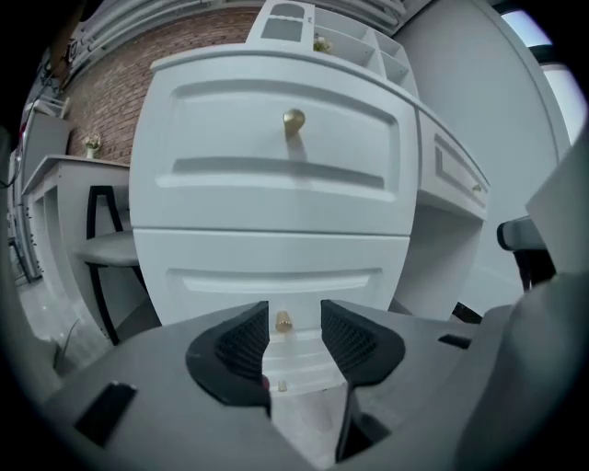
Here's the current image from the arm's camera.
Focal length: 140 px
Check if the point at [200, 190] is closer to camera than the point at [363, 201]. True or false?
true
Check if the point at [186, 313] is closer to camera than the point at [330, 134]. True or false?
false
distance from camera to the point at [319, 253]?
0.161 m
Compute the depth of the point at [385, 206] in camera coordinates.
0.163 m
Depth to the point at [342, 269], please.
0.174 m
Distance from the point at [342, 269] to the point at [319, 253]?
0.043 m
